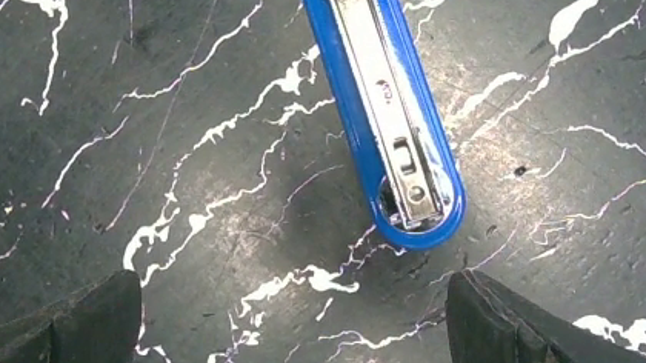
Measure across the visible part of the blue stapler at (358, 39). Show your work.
Real span: about 3.4 cm
Edges: (320, 52), (406, 23)
Span in the image = sqrt((406 - 320)^2 + (52 - 23)^2) = 91 px
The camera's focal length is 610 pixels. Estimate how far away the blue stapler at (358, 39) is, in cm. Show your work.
Depth = focal length * real span / span in the image = 610 * 3.4 / 91 = 22.8 cm
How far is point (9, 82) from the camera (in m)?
0.250
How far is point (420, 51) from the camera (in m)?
0.233
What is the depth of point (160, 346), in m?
0.260
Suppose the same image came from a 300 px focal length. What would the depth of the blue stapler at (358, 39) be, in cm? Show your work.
Depth = focal length * real span / span in the image = 300 * 3.4 / 91 = 11.2 cm
